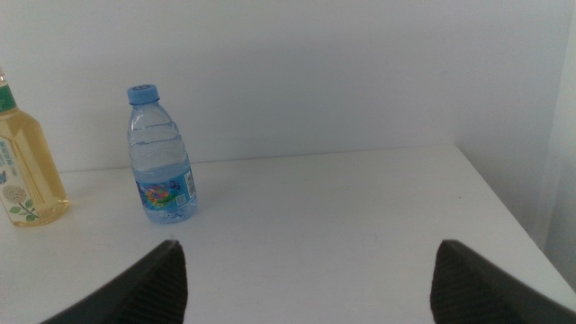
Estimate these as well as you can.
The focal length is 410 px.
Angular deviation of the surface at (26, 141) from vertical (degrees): 1 deg
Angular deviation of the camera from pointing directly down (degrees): 66 deg
